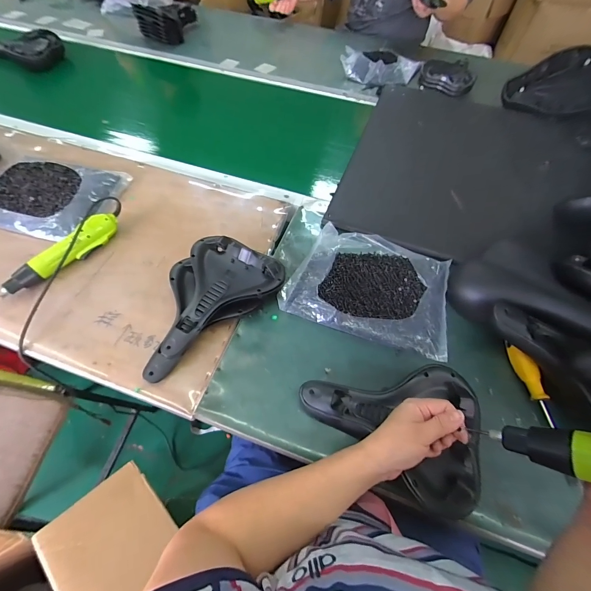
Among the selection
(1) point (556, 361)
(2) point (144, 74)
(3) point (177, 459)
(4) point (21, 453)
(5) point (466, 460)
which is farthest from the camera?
(2) point (144, 74)

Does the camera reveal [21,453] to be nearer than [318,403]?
No

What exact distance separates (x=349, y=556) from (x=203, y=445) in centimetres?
97.2

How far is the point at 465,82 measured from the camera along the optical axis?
3.105 feet

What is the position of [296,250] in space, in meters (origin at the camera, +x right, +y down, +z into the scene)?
(0.003, -0.095, 0.652)

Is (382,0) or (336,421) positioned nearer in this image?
(336,421)

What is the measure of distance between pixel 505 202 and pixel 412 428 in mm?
456

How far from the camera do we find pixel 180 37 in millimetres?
1147

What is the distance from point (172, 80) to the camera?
155.1cm

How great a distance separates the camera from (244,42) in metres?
1.40

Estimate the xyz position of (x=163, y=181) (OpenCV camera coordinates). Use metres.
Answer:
(-0.328, -0.282, 0.761)

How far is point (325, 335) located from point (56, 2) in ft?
6.19

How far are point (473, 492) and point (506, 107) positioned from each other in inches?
38.93

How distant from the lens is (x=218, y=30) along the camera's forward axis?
140.4 cm

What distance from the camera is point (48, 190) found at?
674mm

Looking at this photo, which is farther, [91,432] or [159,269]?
[91,432]

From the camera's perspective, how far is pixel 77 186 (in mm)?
686

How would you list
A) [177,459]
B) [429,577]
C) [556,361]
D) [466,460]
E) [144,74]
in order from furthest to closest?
1. [144,74]
2. [177,459]
3. [556,361]
4. [466,460]
5. [429,577]

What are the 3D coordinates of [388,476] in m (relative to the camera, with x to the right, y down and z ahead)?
(0.107, 0.207, 0.352)

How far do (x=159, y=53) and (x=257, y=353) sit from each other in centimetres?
126.8

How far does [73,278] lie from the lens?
0.59 metres

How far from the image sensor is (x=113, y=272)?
61.3cm

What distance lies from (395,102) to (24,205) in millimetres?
990
